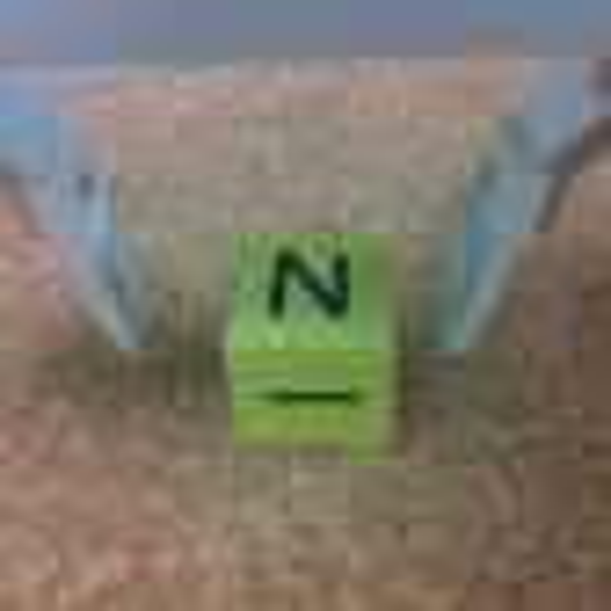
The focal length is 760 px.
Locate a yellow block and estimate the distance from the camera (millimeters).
(309,338), 161 mm

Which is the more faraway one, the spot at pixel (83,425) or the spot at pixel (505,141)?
the spot at pixel (83,425)

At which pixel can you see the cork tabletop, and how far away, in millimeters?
(309,527), 162 mm

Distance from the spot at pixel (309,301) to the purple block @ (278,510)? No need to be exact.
not in frame

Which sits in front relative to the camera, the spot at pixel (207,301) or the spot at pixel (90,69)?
the spot at pixel (207,301)

